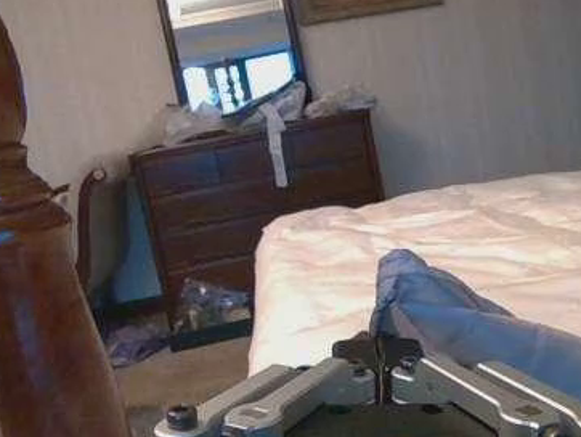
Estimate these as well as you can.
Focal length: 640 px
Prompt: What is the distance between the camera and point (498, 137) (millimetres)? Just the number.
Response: 3558

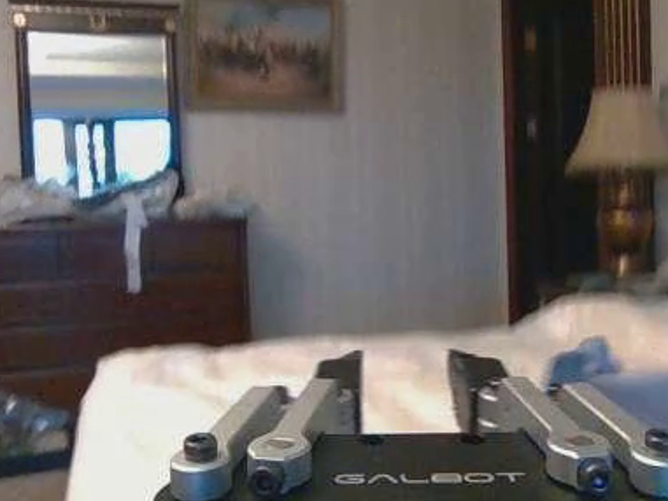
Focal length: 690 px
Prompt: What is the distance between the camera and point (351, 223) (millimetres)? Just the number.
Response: 3658

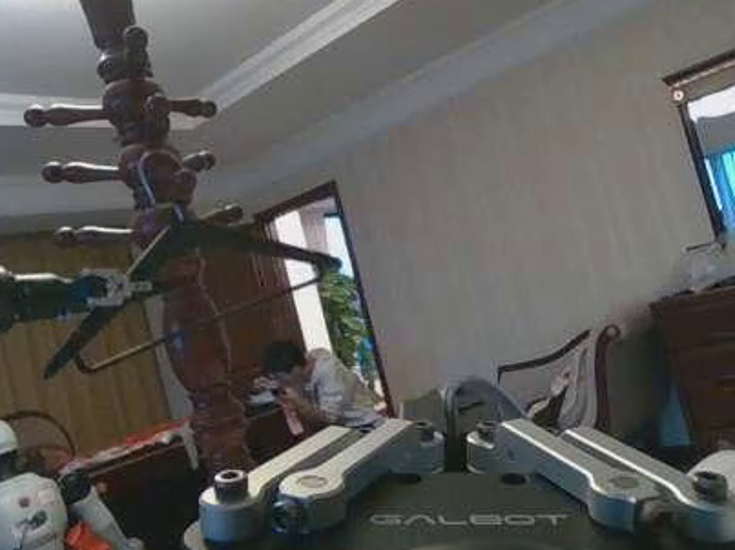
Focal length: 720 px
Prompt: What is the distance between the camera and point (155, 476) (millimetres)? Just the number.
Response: 3298

